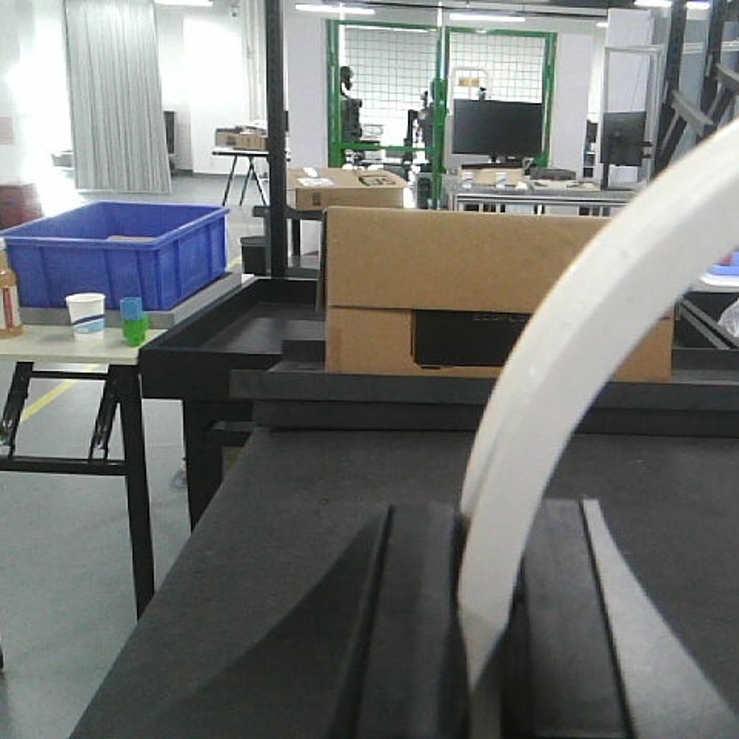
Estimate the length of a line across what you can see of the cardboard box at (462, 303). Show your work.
Physical size ≈ 21.8 cm
Opposite edges: (460, 376), (465, 213)
Apparent size = √((465 - 460)² + (376 - 213)²) = 163 px
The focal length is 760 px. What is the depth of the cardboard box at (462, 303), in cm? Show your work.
Depth = focal length · physical size / apparent size = 760 · 21.8 / 163 = 101.6 cm
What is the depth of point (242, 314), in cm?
183.0
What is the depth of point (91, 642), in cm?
167.2
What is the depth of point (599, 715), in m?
0.067
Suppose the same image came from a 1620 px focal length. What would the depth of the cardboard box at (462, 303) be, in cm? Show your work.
Depth = focal length · physical size / apparent size = 1620 · 21.8 / 163 = 216.7 cm
